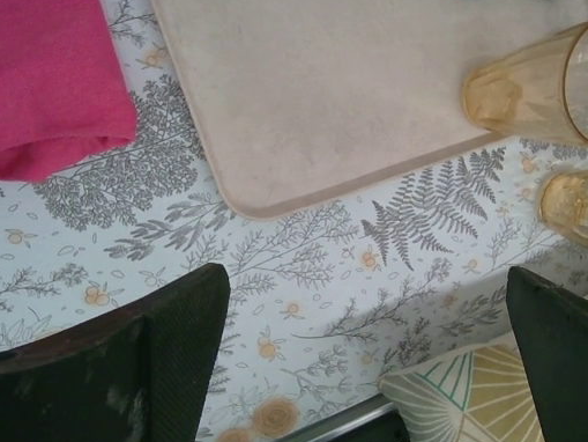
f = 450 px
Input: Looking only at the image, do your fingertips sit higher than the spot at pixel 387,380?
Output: yes
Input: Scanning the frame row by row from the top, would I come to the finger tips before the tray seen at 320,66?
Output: no
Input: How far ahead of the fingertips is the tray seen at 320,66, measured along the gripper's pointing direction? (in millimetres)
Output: approximately 242 millimetres
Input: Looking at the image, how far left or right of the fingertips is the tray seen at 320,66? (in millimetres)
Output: left 37 millimetres
